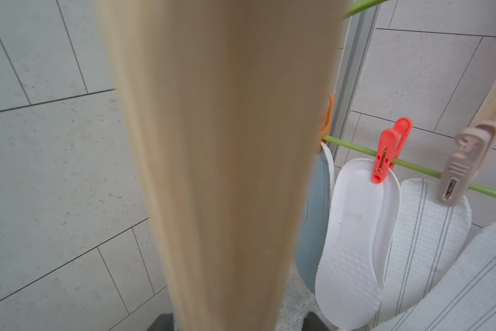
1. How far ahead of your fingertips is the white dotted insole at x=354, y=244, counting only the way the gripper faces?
5.0 inches
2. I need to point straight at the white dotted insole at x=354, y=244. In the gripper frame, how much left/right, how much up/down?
4.7 inches to the right, 2.7 inches down
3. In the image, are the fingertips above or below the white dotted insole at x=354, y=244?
below
